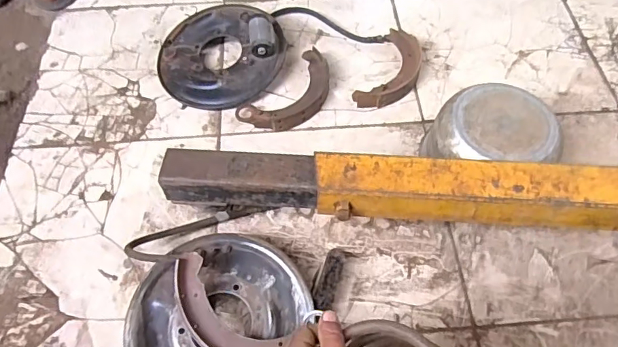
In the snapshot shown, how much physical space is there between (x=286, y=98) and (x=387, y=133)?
0.223m

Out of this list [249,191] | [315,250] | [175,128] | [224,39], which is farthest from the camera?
[224,39]

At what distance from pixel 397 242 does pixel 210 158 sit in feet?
1.131

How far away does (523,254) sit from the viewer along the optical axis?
820mm

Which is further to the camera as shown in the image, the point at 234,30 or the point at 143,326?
the point at 234,30

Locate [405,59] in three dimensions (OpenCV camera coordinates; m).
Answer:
(0.204, -0.241, 1.039)

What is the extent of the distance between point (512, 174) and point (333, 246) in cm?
30.7

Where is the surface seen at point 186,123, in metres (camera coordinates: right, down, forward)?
(-0.245, -0.099, 0.982)

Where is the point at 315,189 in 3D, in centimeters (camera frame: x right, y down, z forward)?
(0.9, 2.4, 71.5)

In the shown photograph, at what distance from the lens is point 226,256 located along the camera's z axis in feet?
2.517

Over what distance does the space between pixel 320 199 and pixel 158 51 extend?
1.946ft

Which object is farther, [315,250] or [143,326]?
[315,250]

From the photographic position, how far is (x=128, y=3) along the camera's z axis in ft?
3.829

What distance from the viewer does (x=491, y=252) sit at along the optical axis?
2.701 ft

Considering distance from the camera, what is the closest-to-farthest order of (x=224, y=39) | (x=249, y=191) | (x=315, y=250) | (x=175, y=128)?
(x=249, y=191) < (x=315, y=250) < (x=175, y=128) < (x=224, y=39)

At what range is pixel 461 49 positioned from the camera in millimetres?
1066

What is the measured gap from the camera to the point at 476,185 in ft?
2.304

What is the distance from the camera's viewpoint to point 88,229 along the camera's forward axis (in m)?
0.853

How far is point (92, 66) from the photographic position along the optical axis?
41.74 inches

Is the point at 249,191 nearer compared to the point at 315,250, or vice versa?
the point at 249,191

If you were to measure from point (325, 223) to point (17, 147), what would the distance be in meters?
0.617

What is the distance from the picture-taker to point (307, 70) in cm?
103.4

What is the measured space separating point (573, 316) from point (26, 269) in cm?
88.9
